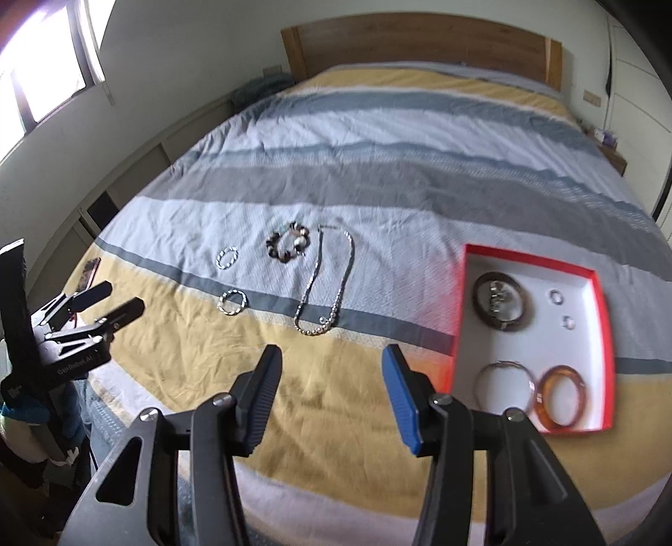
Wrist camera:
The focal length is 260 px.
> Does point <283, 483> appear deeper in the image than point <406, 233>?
no
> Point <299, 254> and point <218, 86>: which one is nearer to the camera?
point <299, 254>
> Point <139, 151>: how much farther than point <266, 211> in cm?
57.3cm
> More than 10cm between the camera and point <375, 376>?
yes
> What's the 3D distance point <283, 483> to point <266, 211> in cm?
41.0cm
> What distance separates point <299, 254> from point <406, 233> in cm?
15.0cm
